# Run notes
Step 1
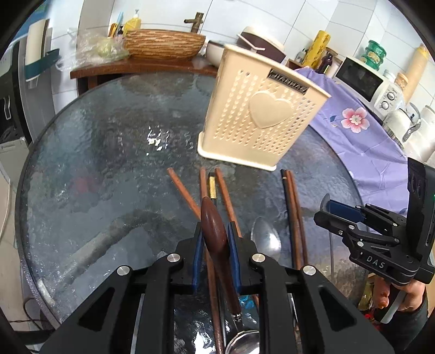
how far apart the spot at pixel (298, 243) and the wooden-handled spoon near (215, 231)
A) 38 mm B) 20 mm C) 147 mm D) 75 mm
C
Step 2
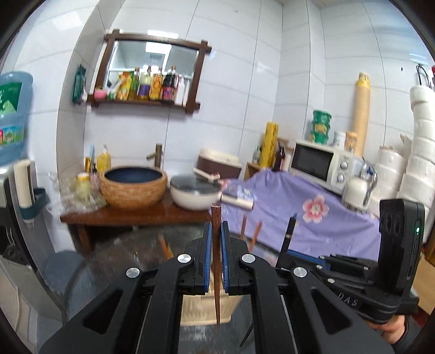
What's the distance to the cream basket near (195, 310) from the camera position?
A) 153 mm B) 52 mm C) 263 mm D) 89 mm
C
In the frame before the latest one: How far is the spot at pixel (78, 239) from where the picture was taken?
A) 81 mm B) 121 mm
B
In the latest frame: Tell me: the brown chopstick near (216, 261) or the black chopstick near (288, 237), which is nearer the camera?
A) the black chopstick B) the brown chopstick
B
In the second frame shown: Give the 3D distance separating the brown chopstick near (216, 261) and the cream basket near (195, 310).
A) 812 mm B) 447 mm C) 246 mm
C
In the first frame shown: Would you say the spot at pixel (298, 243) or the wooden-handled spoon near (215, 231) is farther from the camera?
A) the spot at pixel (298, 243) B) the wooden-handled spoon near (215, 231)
A
